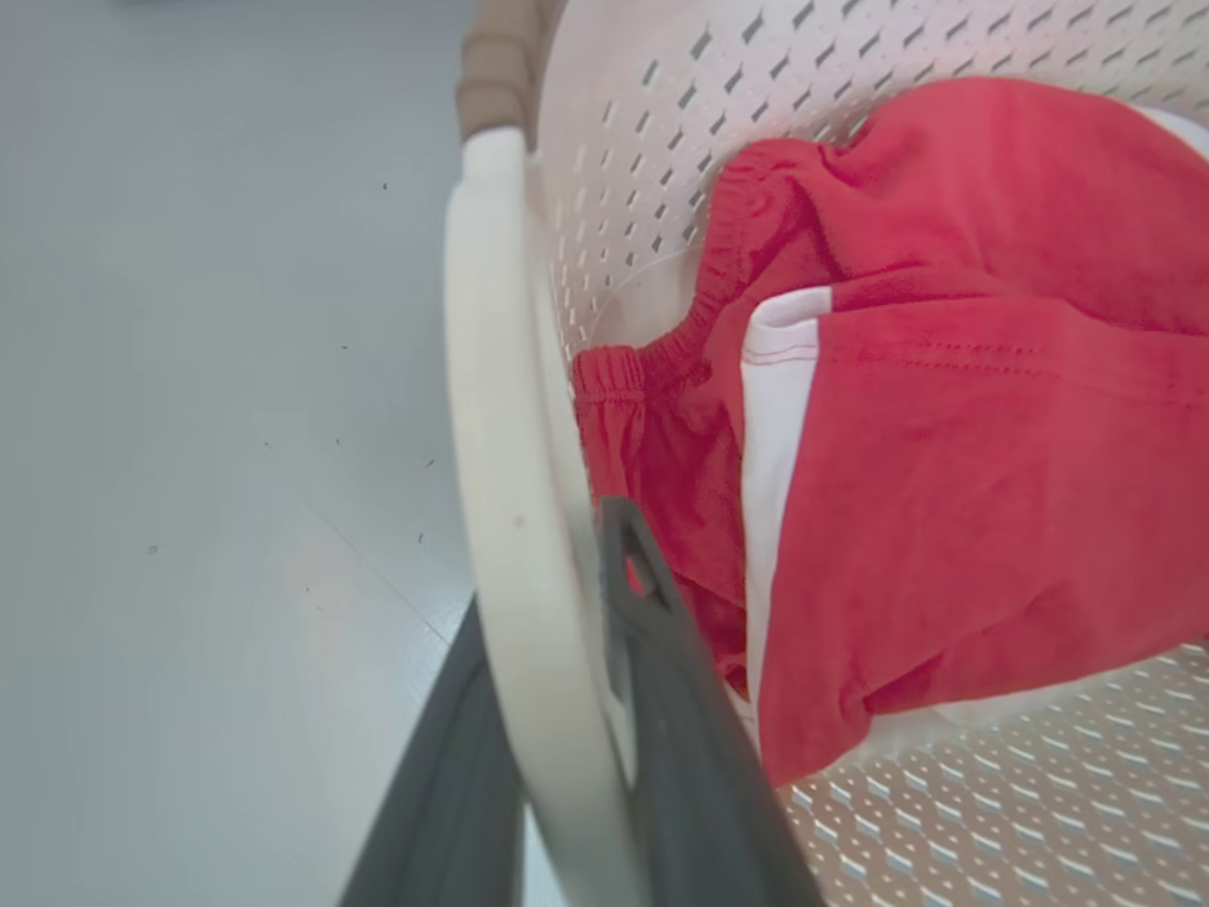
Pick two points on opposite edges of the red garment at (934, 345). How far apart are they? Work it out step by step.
Real size ≈ 15.2 cm
Edges: (875, 111), (1022, 688)
Size in the image = sqrt((1022 - 875)^2 + (688 - 111)^2) = 595 px
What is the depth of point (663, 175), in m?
0.157
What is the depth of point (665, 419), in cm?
17.9
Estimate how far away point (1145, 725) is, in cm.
16.8
